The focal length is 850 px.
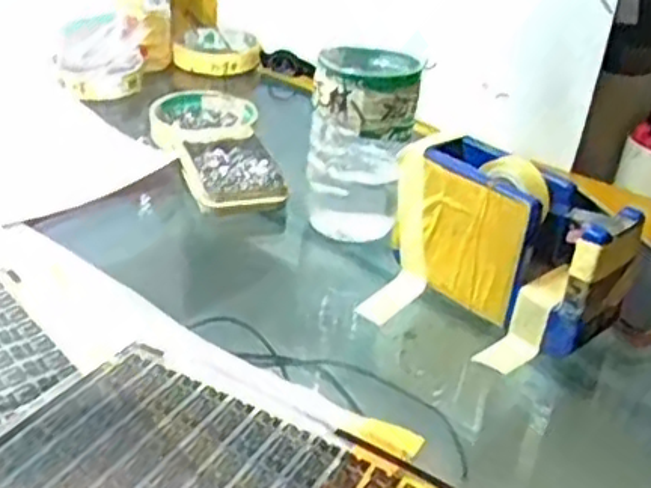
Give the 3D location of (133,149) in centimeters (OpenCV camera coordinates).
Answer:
(-15.5, -7.6, 68.0)

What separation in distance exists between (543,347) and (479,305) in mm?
43

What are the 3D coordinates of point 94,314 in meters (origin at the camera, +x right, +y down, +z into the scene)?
(-0.125, 0.038, 0.456)

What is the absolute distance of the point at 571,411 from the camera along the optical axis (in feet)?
2.41

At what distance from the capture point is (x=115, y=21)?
0.79 meters

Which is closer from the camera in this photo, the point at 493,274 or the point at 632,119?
the point at 493,274

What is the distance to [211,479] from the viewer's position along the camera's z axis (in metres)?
0.35

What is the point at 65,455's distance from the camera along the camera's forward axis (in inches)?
13.98

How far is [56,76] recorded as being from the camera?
2.435 ft

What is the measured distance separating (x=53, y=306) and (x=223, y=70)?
420 millimetres

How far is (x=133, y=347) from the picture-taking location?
0.43 meters

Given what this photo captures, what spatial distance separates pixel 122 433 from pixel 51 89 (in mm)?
447

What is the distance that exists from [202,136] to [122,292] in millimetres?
212

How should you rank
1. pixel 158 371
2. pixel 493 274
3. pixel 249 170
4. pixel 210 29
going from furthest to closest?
pixel 210 29, pixel 249 170, pixel 493 274, pixel 158 371

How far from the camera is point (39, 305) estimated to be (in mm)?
455

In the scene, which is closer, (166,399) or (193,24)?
(166,399)

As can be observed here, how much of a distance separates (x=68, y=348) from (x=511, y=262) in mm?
241

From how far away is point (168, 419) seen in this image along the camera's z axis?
382 millimetres

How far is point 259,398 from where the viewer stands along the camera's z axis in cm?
40.6

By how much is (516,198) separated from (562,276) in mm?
50

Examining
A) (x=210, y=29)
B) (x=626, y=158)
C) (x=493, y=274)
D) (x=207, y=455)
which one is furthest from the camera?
(x=210, y=29)

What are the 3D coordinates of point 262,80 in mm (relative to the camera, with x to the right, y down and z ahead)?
(-64, -166, 860)
